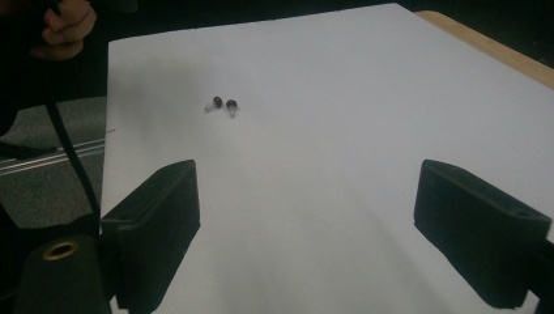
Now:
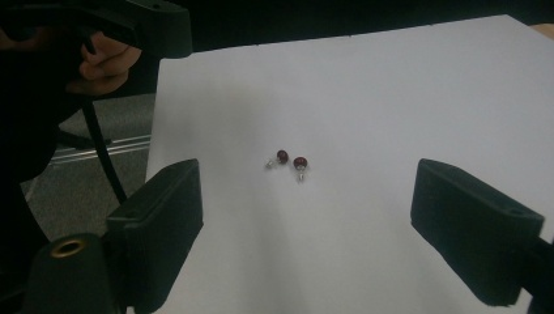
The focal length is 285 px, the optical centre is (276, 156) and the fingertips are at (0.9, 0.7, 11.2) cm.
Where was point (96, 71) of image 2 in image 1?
[56, 37]
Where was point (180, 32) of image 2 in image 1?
out of view
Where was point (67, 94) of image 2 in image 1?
[28, 58]
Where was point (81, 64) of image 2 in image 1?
[44, 30]
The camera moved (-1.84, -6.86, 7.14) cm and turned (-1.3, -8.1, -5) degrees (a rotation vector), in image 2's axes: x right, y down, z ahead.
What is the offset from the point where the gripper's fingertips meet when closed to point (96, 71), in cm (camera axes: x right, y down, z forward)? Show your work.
In image 1: (56, 37)
Lens distortion: small
Corrected for the turn = (56, 37) rotated by (1.3, 8.1, 5) degrees = (123, 25)
Parallax in y = 25 − 71 = -46 px
Pixels from centre = 25 − 156 = -131 px
Depth = (focal length × move down − pixels from centre × move ahead) ÷ parallax = (285 × (-6.86) − (-131) × 7.14) ÷ (-46) = (-1955.1 − (-935.34)) ÷ (-46) = -1019.76 ÷ (-46) = 22.2 cm
Right of the camera ≈ -14.2 cm
Down from the camera ≈ -6.7 cm
Offset = (right, down, depth) − fingertips = (-14.2, -6.7, 22.2) − (0.9, 0.7, 11.2) = (-15.1, -7.4, 11.0) cm
Between the fingers? no
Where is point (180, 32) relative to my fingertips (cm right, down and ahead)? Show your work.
In image 1: out of view, so can't triangulate
Estimated depth ≈ 12.8 cm
Right of the camera = (x − centre x) × depth ÷ focal length = (180 − 276) × 12.8 ÷ 285 = -4.3 cm
Down from the camera = (y − centre y) × depth ÷ focal length = (32 − 156) × 12.8 ÷ 285 = -5.6 cm
Offset = (right, down, depth) − fingertips = (-4.3, -5.6, 12.8) − (0.9, 0.7, 11.2) = (-5.2, -6.3, 1.6) cm
Between the fingers? no
